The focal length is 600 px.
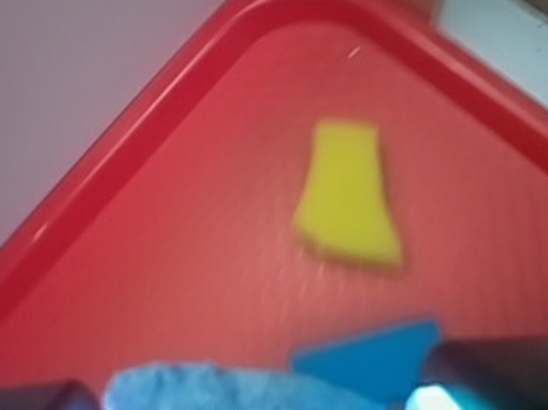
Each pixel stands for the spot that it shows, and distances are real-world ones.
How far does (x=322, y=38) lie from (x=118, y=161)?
121 millimetres

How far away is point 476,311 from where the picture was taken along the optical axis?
26.3cm

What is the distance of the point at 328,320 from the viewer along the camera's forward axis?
27.3cm

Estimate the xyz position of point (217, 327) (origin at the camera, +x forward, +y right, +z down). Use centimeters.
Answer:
(28.0, -2.6, 5.7)

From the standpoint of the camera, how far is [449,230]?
10.67 inches

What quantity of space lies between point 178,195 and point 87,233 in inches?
2.00

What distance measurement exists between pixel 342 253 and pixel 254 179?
0.183 ft

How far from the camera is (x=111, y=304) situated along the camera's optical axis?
291mm

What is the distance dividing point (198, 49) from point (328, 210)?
0.350 ft

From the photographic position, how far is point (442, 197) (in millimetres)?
274

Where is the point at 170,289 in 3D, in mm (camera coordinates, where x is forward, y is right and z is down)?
(287, -49, 41)

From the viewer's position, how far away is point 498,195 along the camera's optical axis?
0.886 feet

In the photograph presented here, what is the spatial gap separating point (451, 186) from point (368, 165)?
39 mm

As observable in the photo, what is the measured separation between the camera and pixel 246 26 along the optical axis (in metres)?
0.306

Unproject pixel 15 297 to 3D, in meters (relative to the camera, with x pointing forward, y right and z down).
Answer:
(0.298, -0.131, 0.047)

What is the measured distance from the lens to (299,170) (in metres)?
0.289

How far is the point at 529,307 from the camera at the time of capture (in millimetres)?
259

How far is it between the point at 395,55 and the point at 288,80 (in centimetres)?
5.4
